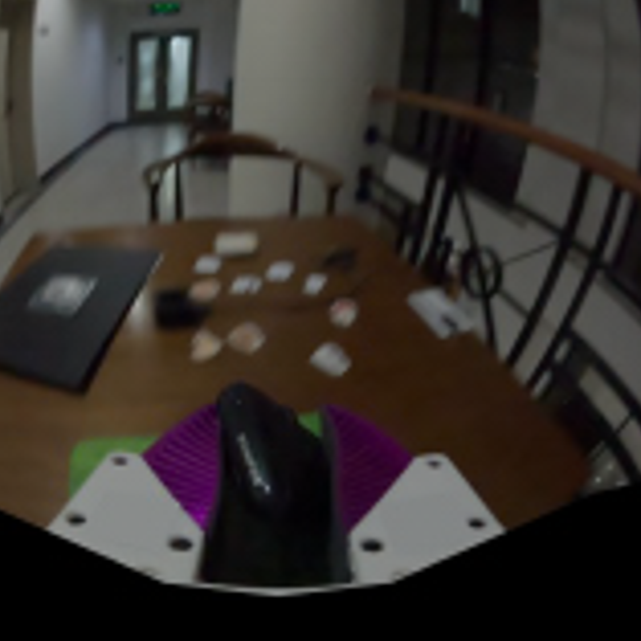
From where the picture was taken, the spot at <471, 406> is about 0.37 metres away.
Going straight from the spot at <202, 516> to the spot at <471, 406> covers 0.36 metres.
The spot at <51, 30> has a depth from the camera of 1.92 metres.
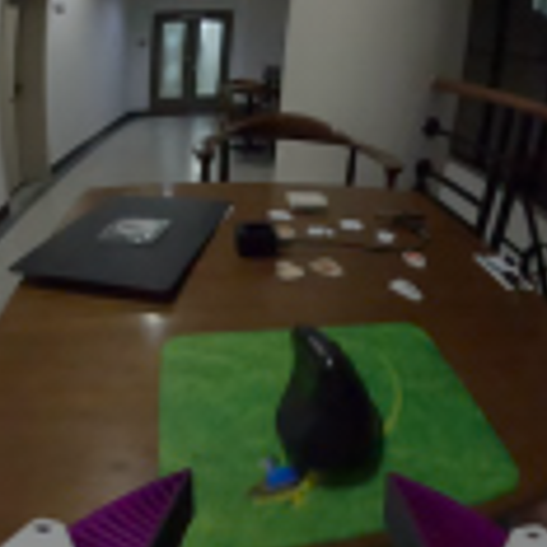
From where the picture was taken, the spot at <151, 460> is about 0.25 metres away.
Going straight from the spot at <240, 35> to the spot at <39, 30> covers 3.96 metres.
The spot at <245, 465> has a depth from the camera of 0.25 metres.
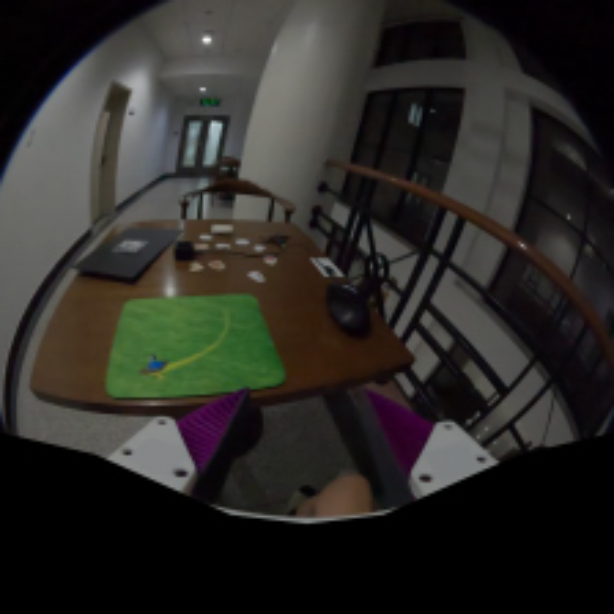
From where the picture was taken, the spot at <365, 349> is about 0.41 metres away.
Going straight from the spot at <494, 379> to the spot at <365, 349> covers 0.56 metres.
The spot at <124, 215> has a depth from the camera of 2.64 metres.
